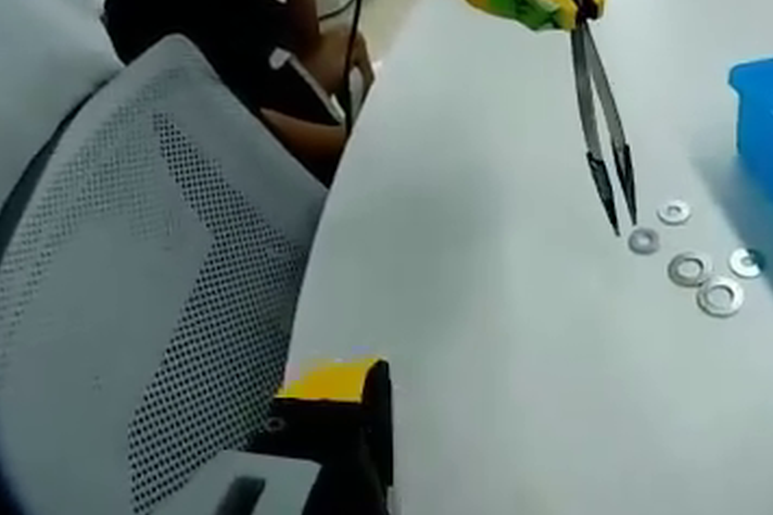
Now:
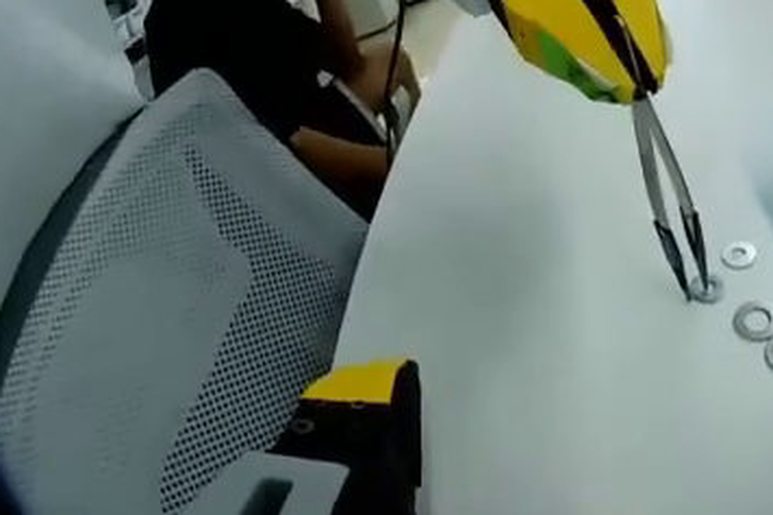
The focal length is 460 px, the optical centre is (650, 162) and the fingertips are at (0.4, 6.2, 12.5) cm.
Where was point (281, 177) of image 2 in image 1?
[245, 140]
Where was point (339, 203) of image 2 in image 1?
[299, 166]
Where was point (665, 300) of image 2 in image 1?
[602, 253]
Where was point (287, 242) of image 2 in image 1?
[249, 205]
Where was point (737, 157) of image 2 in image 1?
[673, 127]
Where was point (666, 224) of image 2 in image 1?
[598, 155]
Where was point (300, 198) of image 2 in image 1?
[262, 161]
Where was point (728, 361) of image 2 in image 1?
[663, 308]
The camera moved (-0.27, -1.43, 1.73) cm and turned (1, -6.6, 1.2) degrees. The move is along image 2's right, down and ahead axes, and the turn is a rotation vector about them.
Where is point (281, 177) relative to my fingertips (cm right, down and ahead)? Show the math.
Same point in image 1: (245, 140)
Lens distortion: too large to triangulate
Estimated depth ≈ 21.2 cm
Right of the camera ≈ -22.4 cm
Down from the camera ≈ 0.9 cm
From the fingertips = (right, down, depth) - fingertips = (-22.4, 0.9, 21.2) - (0.4, 6.2, 12.5) = (-22.8, -5.3, 8.7) cm
If I closed now, would that point be between the fingertips? no
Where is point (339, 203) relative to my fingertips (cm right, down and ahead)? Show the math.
Same point in image 1: (299, 166)
Lens distortion: too large to triangulate
Estimated depth ≈ 25.2 cm
Right of the camera ≈ -20.5 cm
Down from the camera ≈ 2.7 cm
From the fingertips = (right, down, depth) - fingertips = (-20.5, 2.7, 25.2) - (0.4, 6.2, 12.5) = (-20.9, -3.5, 12.7) cm
If I closed now, would that point be between the fingertips? no
